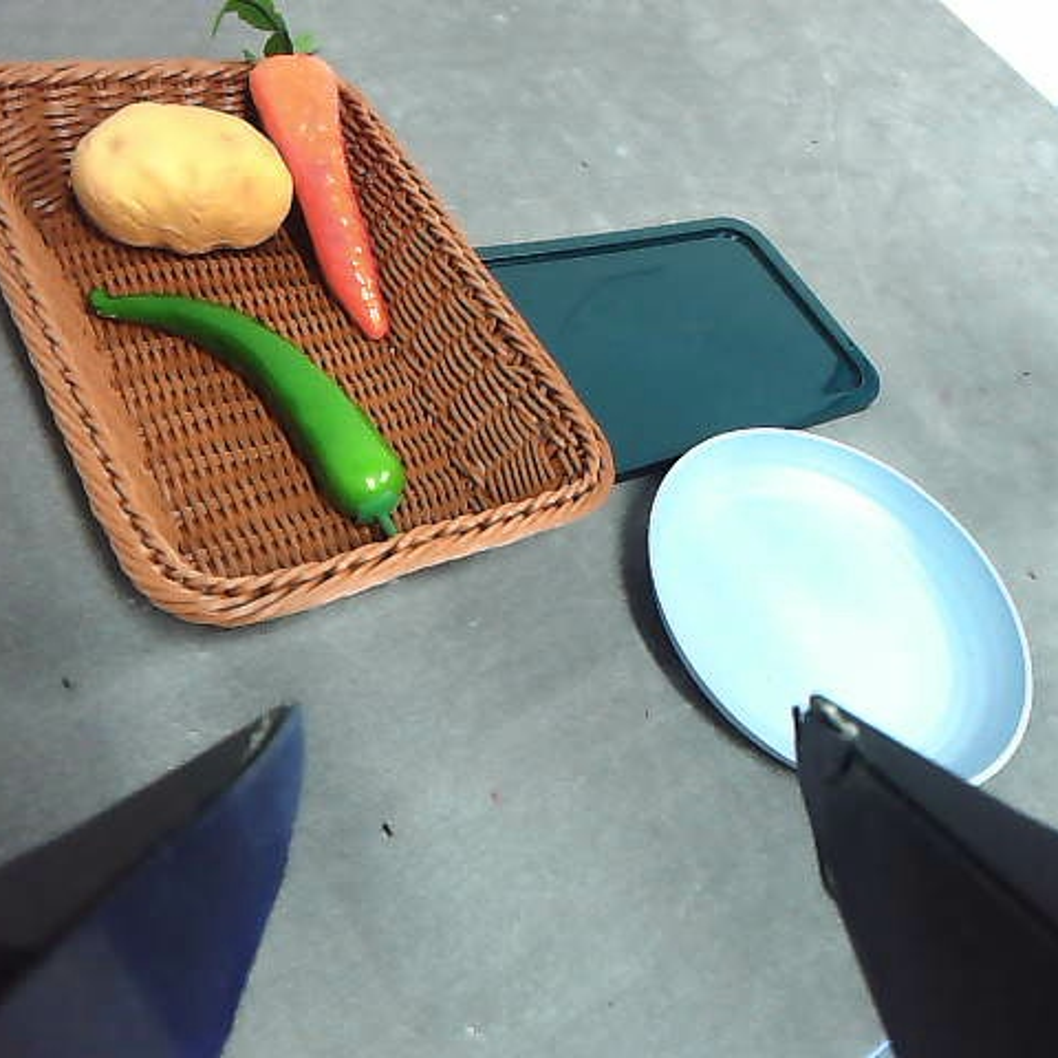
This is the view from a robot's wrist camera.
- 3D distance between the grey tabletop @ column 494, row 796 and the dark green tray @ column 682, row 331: 31 centimeters
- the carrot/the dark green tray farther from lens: the dark green tray
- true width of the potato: 6 centimeters
